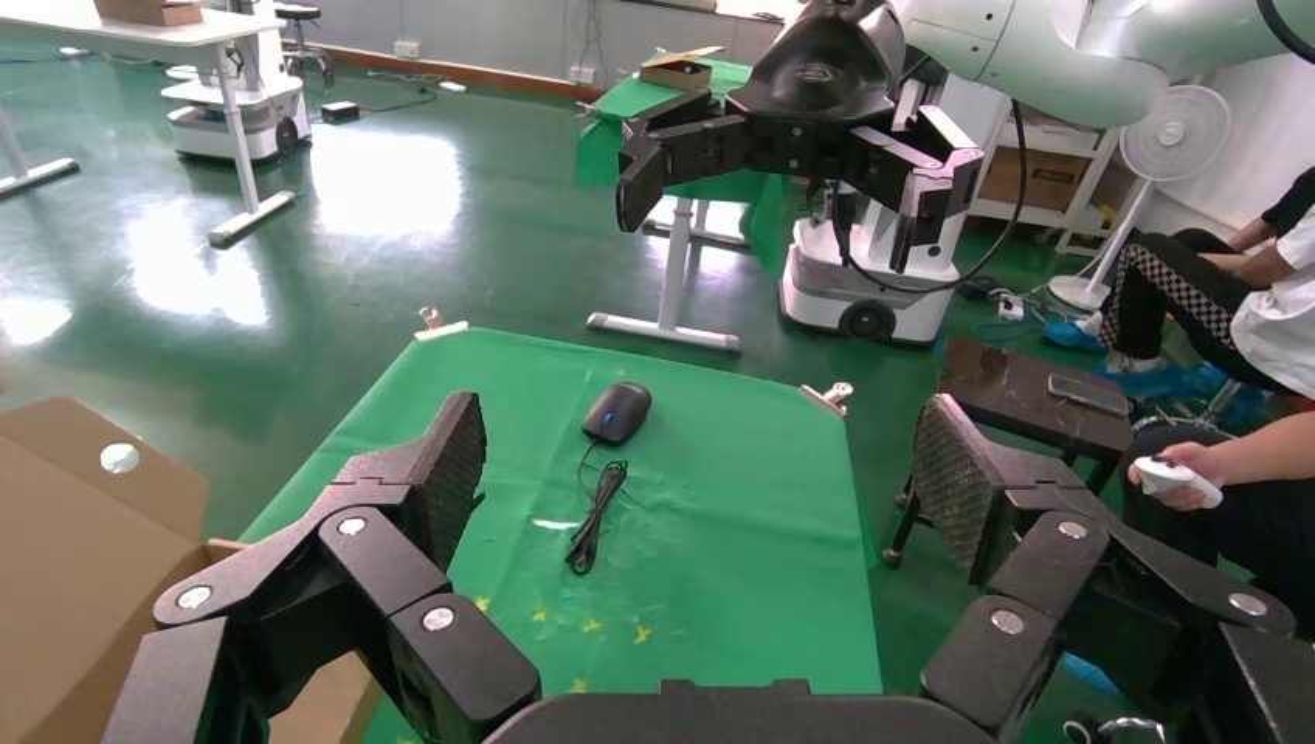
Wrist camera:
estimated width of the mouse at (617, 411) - 60 mm
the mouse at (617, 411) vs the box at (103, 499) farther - the mouse
